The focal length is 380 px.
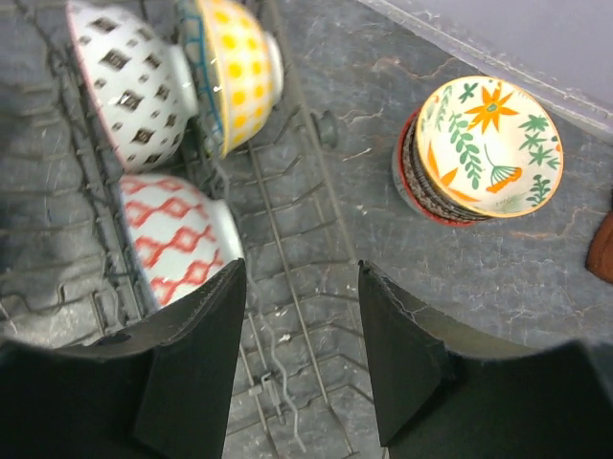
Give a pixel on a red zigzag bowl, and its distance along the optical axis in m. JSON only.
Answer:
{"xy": [178, 240], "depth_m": 0.210}

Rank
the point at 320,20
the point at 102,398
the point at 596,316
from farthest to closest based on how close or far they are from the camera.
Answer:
the point at 596,316
the point at 320,20
the point at 102,398

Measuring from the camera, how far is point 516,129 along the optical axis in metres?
0.32

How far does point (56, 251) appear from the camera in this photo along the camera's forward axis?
0.29 meters

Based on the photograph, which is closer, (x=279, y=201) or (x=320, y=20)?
(x=279, y=201)

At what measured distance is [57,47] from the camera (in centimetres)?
30.7

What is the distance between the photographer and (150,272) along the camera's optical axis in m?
0.20

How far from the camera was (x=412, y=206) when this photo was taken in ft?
1.11

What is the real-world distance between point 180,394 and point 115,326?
0.881 feet

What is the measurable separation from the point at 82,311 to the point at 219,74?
0.21 meters

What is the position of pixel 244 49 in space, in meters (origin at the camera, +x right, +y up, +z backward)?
(-0.038, 0.112, -0.229)

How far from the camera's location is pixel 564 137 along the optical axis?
17.82 inches

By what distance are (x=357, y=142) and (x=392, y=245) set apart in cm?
10.8

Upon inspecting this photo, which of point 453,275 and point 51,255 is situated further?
point 453,275

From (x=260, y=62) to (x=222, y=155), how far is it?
2.64 inches

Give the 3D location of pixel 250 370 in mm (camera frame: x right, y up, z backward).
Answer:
(-49, -122, -325)

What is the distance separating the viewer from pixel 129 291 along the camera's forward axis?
304 millimetres

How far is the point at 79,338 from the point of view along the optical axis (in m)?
0.29
